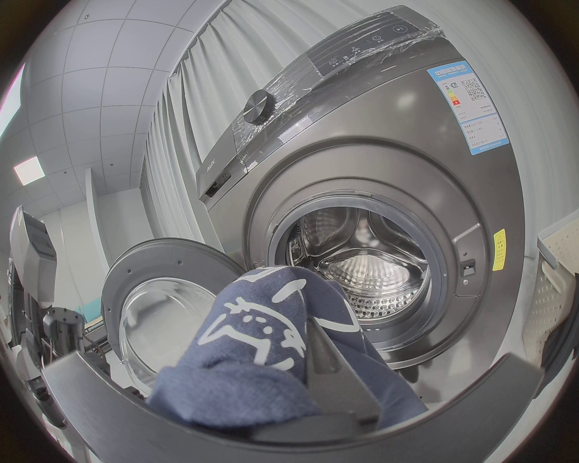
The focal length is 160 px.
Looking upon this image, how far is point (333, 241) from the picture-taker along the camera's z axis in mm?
554

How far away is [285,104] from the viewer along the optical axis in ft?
0.614

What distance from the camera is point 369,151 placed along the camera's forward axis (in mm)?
167

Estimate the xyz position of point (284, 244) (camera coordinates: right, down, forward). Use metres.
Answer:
(-0.012, 0.029, 0.319)

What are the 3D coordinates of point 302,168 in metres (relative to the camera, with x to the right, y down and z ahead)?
(0.019, -0.094, 0.226)

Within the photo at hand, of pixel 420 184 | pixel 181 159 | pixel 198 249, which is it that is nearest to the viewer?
pixel 420 184

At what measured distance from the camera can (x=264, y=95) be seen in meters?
0.192

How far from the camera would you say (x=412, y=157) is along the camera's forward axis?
0.465 ft

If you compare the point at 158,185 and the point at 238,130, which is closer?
the point at 238,130

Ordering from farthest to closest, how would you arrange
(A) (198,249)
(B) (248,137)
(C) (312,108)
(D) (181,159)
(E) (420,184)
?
1. (D) (181,159)
2. (A) (198,249)
3. (B) (248,137)
4. (C) (312,108)
5. (E) (420,184)

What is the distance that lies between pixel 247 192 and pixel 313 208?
13.9 cm

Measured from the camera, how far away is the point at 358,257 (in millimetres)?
523

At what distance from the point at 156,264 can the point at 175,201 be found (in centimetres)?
148.6

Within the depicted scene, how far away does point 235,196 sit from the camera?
316 mm

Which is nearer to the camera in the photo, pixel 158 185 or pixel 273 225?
pixel 273 225

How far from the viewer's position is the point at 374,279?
1.597 ft

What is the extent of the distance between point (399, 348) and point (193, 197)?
1527mm

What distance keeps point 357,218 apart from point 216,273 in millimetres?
421

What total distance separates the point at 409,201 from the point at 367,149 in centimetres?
8.3

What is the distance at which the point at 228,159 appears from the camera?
0.922 ft

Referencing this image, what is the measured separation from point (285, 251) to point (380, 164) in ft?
0.869

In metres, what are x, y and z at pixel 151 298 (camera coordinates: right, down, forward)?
(-0.292, 0.142, 0.246)

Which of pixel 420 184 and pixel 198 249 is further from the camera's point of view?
pixel 198 249
